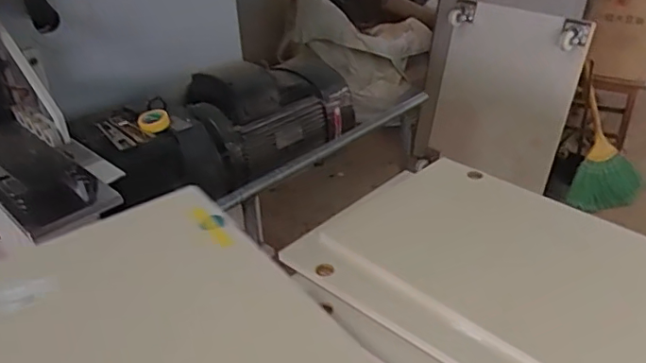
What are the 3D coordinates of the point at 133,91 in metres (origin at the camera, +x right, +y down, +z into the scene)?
(-0.466, -0.222, 1.351)

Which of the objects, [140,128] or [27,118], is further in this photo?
[140,128]

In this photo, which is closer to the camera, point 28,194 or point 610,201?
point 28,194

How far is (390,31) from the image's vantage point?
2.807 meters

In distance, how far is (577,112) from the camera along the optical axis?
2674 mm

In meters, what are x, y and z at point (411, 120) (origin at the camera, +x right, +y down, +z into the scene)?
(0.418, -0.288, 2.596)

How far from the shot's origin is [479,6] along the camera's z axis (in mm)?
2336

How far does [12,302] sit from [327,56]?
7.925 feet

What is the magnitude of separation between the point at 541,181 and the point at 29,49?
1.933m

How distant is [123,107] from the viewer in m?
1.091

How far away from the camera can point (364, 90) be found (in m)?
2.841

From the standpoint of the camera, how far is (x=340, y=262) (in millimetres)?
946

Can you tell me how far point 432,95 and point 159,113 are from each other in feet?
6.108

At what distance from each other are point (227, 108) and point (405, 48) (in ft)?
5.892

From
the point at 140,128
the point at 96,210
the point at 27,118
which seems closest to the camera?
the point at 96,210

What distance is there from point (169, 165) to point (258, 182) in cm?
16.8

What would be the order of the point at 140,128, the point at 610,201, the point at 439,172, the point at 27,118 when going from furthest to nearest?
the point at 610,201
the point at 439,172
the point at 140,128
the point at 27,118

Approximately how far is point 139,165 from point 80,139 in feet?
0.408

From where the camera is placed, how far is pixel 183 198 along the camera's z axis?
2.431 ft

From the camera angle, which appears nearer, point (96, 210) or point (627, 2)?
point (96, 210)

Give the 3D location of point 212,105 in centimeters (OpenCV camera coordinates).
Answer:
(-23.2, -16.1, 116.0)

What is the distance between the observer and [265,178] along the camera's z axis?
3.388 ft

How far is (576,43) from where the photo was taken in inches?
81.44
